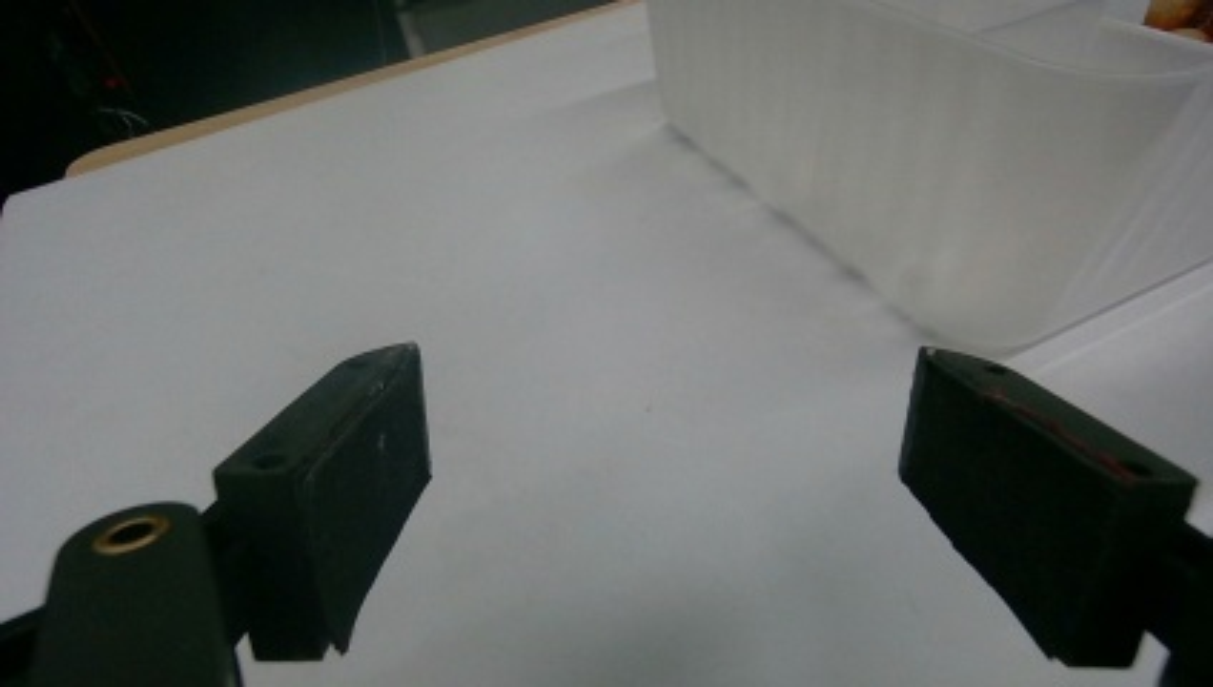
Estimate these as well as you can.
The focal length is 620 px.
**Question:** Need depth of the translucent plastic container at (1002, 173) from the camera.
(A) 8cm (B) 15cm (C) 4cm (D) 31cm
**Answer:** B

